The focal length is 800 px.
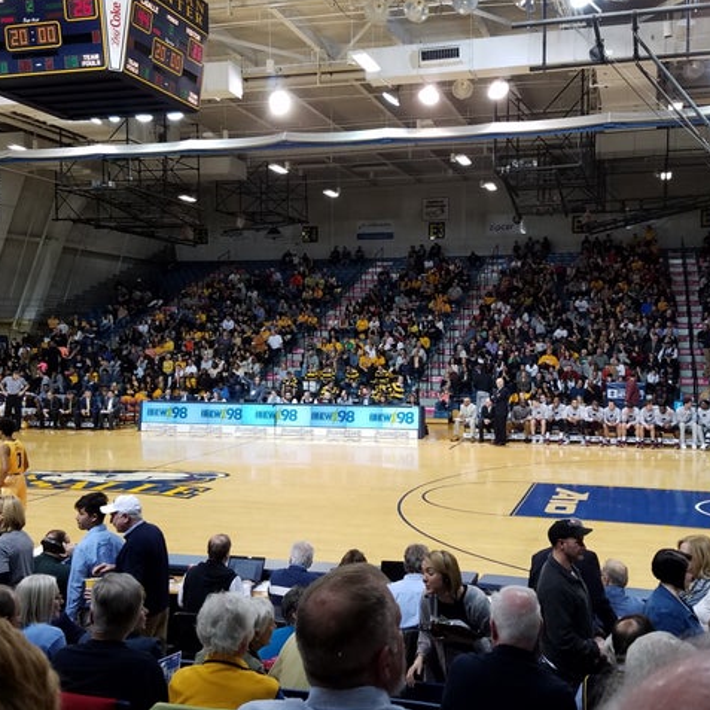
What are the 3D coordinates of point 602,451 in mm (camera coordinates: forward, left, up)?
(16598, -5208, -2038)

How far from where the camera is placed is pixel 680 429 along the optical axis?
16.7 meters

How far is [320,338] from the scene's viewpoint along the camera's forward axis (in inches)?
1038

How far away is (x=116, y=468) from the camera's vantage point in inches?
570

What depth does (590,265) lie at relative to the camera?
25527 mm

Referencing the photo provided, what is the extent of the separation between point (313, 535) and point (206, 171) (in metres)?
17.0

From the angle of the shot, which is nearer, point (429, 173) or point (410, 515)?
point (410, 515)

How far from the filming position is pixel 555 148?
18961 millimetres

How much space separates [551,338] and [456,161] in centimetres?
607

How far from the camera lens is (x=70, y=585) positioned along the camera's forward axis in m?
5.33

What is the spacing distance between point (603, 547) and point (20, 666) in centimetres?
847

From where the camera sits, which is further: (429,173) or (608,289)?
(429,173)

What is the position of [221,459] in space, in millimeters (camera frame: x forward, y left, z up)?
(15638, 2599, -2027)

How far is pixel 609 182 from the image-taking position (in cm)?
2683

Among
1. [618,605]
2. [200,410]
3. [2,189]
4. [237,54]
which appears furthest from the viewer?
[2,189]

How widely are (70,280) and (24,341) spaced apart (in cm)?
391

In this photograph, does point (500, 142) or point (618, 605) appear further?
point (500, 142)

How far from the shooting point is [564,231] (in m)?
28.0

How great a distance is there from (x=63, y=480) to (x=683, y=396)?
586 inches

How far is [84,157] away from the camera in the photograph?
49.9 ft

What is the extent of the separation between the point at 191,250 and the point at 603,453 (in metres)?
21.7

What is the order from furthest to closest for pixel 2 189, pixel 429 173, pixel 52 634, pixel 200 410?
1. pixel 429 173
2. pixel 2 189
3. pixel 200 410
4. pixel 52 634

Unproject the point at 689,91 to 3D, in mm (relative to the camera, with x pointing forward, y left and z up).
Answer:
(14309, -6100, 4799)
